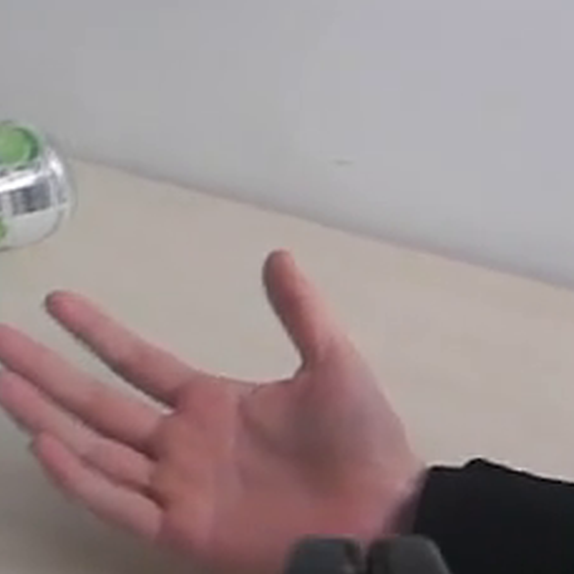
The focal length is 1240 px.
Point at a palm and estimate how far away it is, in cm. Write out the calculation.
Pixel: (227, 469)
Edges: (38, 455), (380, 393)
Apparent size = √((380 - 38)² + (455 - 393)²) = 348 px
Real size ≈ 13.4 cm
Distance from the camera = focal length · real size / apparent size = 1240 · 13.4 / 348 = 47.7 cm
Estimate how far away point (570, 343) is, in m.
0.75
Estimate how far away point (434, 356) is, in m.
0.71
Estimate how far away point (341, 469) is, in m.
0.46
